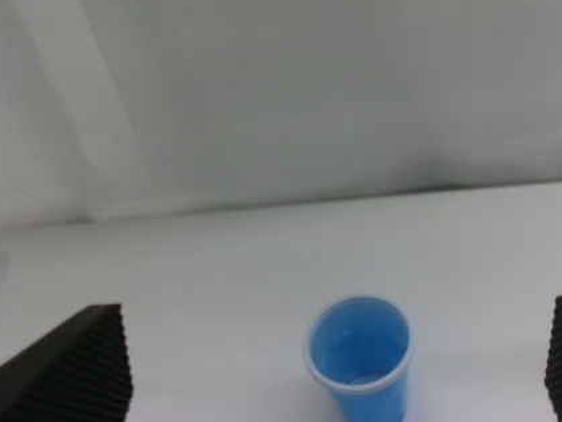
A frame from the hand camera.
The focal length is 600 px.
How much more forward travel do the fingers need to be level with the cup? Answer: 269 mm
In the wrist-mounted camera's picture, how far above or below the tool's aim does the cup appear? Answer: 193 mm down
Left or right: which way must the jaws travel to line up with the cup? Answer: right
